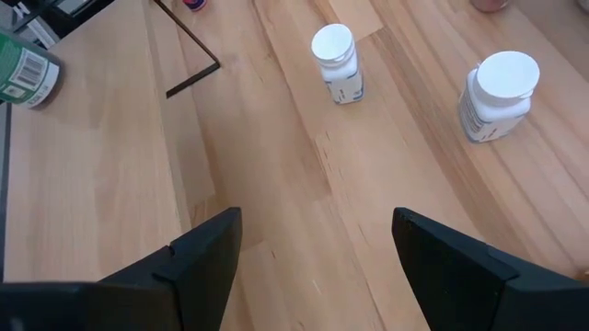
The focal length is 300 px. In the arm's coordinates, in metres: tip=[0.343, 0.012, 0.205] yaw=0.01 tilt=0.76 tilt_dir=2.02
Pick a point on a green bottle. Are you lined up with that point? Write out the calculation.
Green bottle: pixel (31, 70)
Where the gripper would land if lowered straight down: (383, 247)
Gap right in the picture ≈ -0.299 m
Gap up in the picture ≈ 0.165 m
Picture right, in the arm's axes = (cos(yaw), sin(yaw)) = (cos(0.01), sin(0.01)) = (1.000, 0.010)
Picture up, in the arm's axes = (-sin(yaw), cos(yaw)) = (-0.010, 1.000)
Move = gap right × picture right + gap up × picture up = -0.299 × (1.000, 0.010) + 0.165 × (-0.010, 1.000) = (-0.301, 0.162) m
New position = tip + move = (0.343, 0.012) + (-0.301, 0.162) = (0.042, 0.174) m
Distance to move = √((-0.301)² + 0.162²) = 0.342 m
Lined up (within 0.02 m)? 0.342 ≥ 0.02, so no
